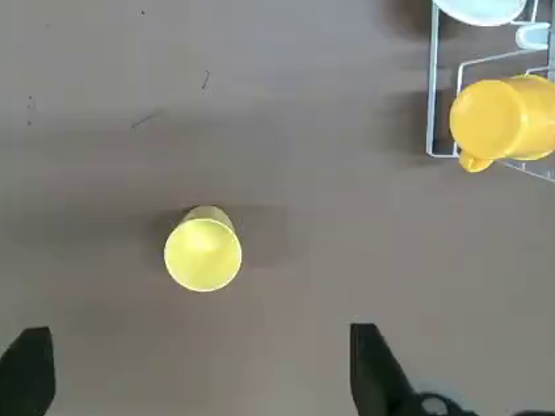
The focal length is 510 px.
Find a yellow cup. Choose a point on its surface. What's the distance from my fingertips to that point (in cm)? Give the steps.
Where the fingertips would meet: pixel (206, 327), depth: about 15.6 cm
Yellow cup: pixel (204, 249), depth: about 51.7 cm
Ahead = object depth - fingertip depth = 51.7 - 15.6 = 36.1 cm
Right of the fingertips: about -2.2 cm
Down from the fingertips: about 4.8 cm
Distance = sqrt(ahead^2 + right^2 + down^2) = sqrt(36.1^2 + (-2.2)^2 + 4.8^2) = 36.5 cm
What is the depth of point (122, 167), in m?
0.57
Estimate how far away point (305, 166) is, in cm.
57.1
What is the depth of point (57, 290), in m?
0.60
